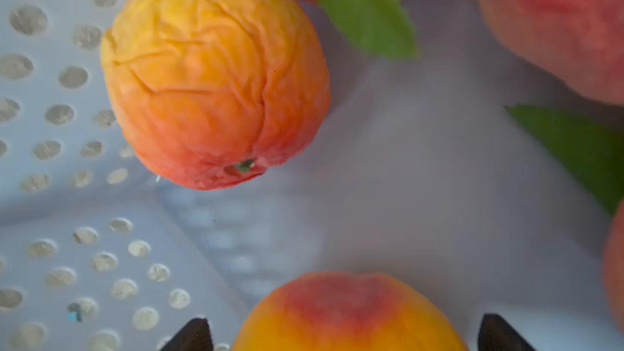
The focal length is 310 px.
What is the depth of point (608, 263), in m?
0.064
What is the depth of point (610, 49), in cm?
5.6
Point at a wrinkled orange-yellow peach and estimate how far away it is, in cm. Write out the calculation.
Location: (216, 68)
Opposite edges: (113, 107), (315, 31)
Apparent size = sqrt((315 - 113)**2 + (107 - 31)**2) = 216 px
Actual size ~ 6.0 cm
Depth = focal length * actual size / apparent size = 310 * 6.0 / 216 = 8.6 cm
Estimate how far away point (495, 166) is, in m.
0.107
